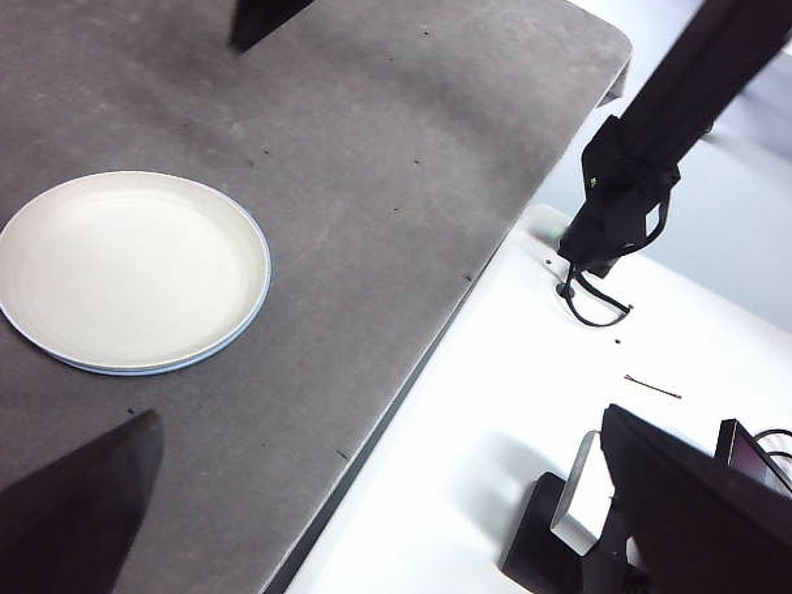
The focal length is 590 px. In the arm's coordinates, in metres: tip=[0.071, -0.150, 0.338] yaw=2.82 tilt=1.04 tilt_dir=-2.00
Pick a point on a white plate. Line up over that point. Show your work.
White plate: pixel (129, 268)
Going straight down, the gripper lands: below the image
Offset right in the image ≈ -0.166 m
Offset up in the image ≈ 0.270 m
Image right, in the arm's axes = (cos(yaw), sin(yaw)) = (cos(2.82), sin(2.82)) = (-0.949, 0.316)
Image up, in the arm's axes = (-sin(yaw), cos(yaw)) = (-0.316, -0.949)
Move = offset right * image right + offset up * image up = -0.166 * (-0.949, 0.316) + 0.270 * (-0.316, -0.949) = (0.072, -0.309) m
Goal = tip + move = (0.071, -0.150) + (0.072, -0.309) = (0.143, -0.459) m
Distance to move = sqrt(0.072^2 + (-0.309)^2) = 0.317 m
Already lined up (within 0.02 m)? 0.317 >= 0.02, so no
